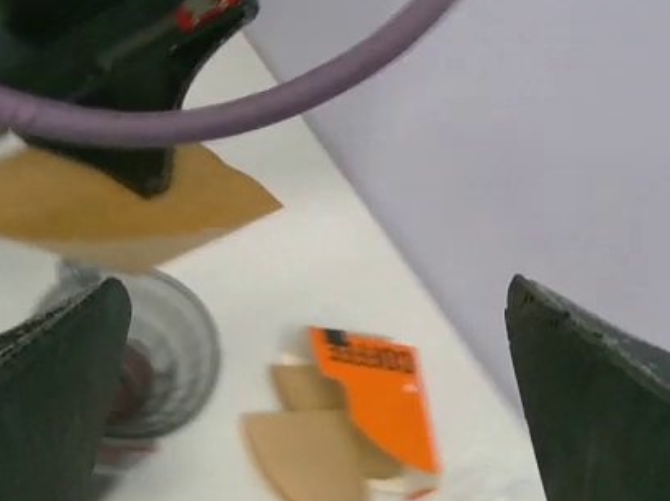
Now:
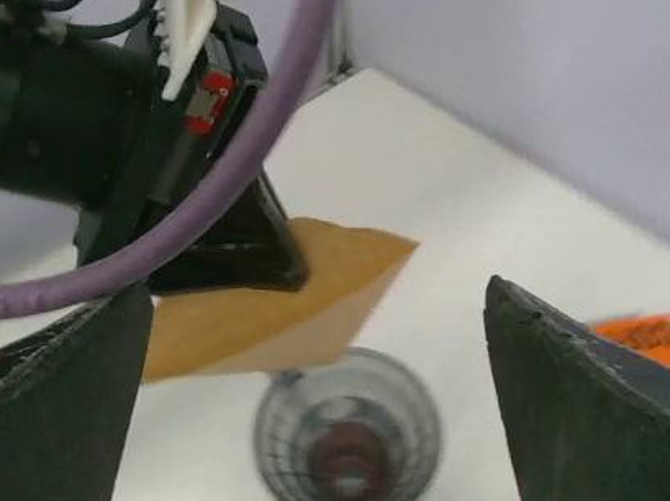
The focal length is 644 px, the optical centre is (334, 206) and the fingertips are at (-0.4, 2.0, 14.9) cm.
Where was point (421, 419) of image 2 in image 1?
[200, 359]
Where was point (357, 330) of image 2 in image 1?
[173, 257]
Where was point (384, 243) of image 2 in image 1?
[251, 192]
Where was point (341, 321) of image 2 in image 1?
[169, 246]
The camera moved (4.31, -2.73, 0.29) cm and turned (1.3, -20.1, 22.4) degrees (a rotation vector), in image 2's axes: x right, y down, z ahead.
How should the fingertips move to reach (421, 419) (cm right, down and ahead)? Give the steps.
Match in image 1: (200, 359)
Lens distortion: small
With the camera's turn undone = (200, 359) rotated by (-1.3, 20.1, -22.4) degrees = (495, 371)
Shift in x = 495 − 421 = 74 px
Pixels from centre = 495 − 334 = 161 px
Depth = (focal length × move right − pixels from centre × move ahead) / shift = (644 × 4.31 − 161 × 0.29) / 74 = (2775.64 − 46.69) / 74 = 2728.95 / 74 = 36.9 cm
Right of the camera = (x − centre x) × depth / focal length = (421 − 334) × 36.9 / 644 = 5.0 cm
Down from the camera = (y − centre y) × depth / focal length = (419 − 206) × 36.9 / 644 = 12.2 cm
From the fingertips = (right, down, depth) − fingertips = (5.0, 12.2, 36.9) − (-0.4, 2.0, 14.9) = (5.4, 10.2, 22.0) cm
Is that point where the fingertips would close? no
